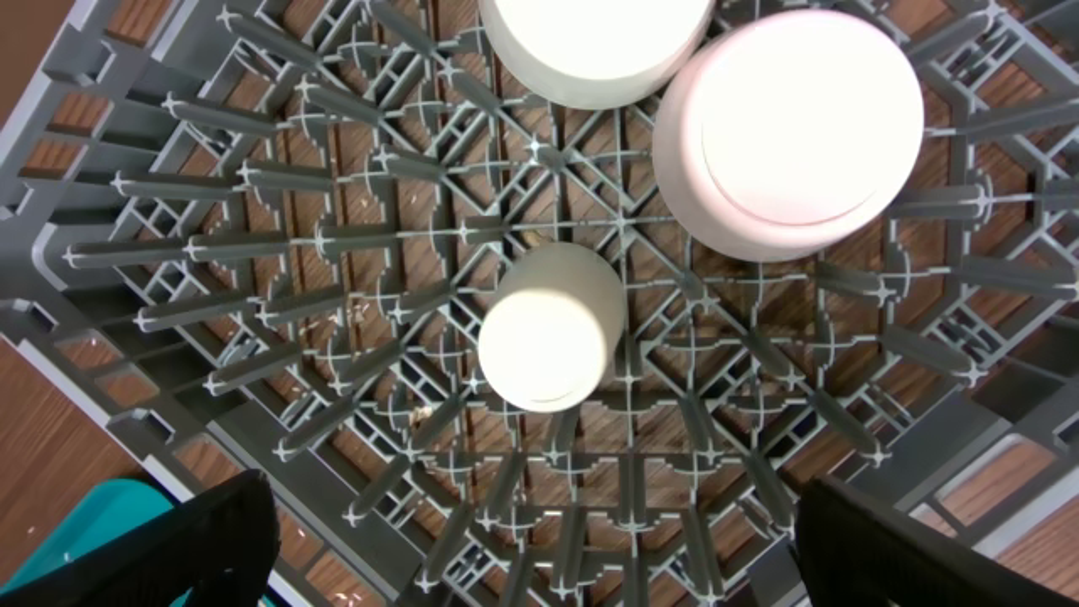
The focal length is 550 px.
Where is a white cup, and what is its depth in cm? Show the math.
Pixel: (793, 120)
Edges: (737, 31), (840, 238)
Span in pixels = √((840 - 737)² + (238 - 31)²) = 231 px
Real span ≈ 9.7 cm
Distance = focal length · real span / span in pixels = 550 · 9.7 / 231 = 23.1 cm
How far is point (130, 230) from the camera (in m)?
0.378
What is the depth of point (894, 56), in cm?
21.8
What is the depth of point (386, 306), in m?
0.339
